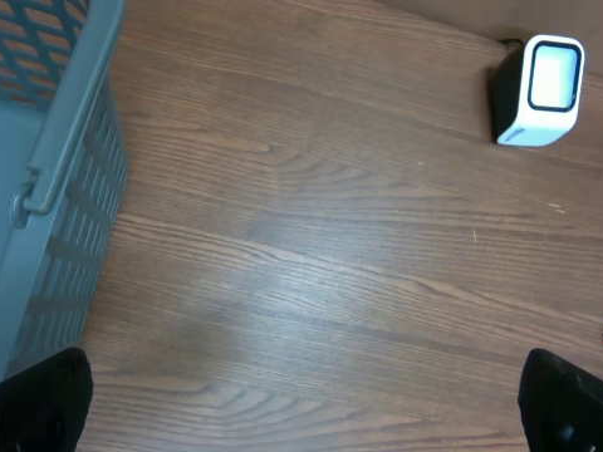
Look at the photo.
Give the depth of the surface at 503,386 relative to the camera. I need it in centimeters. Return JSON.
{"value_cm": 50.7}
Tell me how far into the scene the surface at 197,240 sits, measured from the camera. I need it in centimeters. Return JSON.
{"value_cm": 46.9}
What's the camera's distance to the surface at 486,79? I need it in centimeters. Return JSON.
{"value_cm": 59.1}
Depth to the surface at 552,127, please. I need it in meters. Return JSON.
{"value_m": 0.529}
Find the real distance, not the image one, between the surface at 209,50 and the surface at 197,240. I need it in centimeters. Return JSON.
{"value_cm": 24.4}
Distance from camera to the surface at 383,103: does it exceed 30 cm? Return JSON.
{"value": true}
